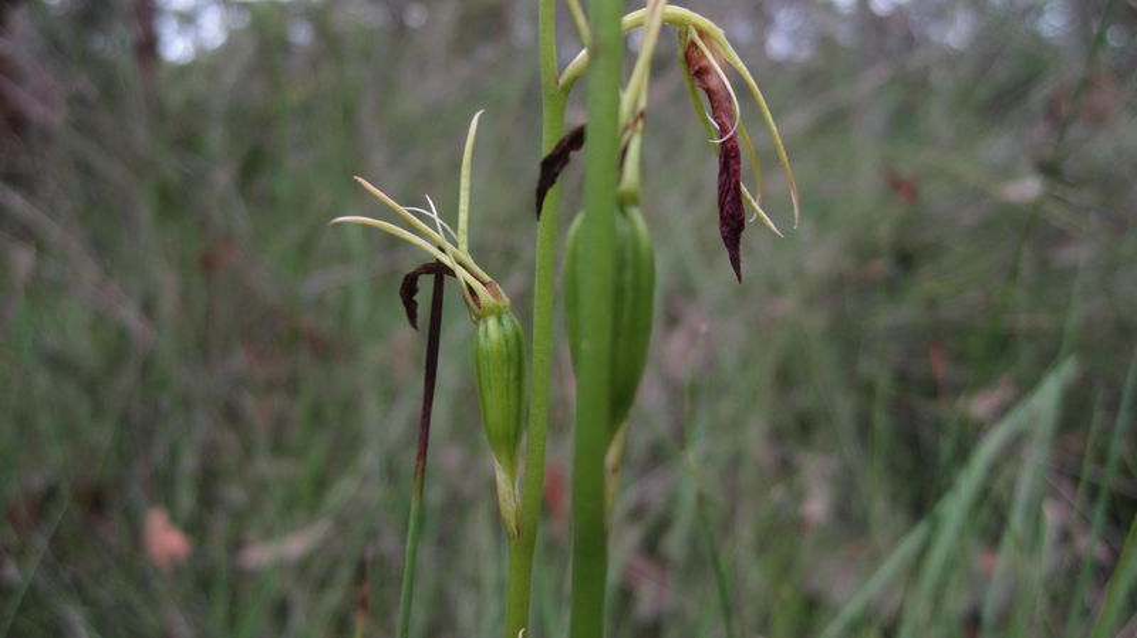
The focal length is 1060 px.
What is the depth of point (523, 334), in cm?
14.5
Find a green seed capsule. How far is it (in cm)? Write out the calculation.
Location: (624, 304)
Opposite edges: (610, 441), (618, 208)
Span in pixels = sqrt((618 - 610)^2 + (441 - 208)^2) = 233 px
True span ≈ 2.7 cm
Distance = focal length * true span / span in pixels = 1060 * 2.7 / 233 = 12.3 cm
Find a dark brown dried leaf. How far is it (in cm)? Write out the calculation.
Location: (557, 162)
Opposite edges: (537, 218), (582, 124)
Span in pixels = sqrt((582 - 537)^2 + (218 - 124)^2) = 104 px
True span ≈ 1.3 cm
Distance = focal length * true span / span in pixels = 1060 * 1.3 / 104 = 13.2 cm
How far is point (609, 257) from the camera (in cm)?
11.9
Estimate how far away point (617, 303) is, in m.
0.123
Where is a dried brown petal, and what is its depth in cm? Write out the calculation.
Location: (726, 151)
Opposite edges: (707, 46), (741, 279)
Span in pixels = sqrt((741 - 707)^2 + (279 - 46)^2) = 235 px
True span ≈ 3.1 cm
Distance = focal length * true span / span in pixels = 1060 * 3.1 / 235 = 14.0 cm
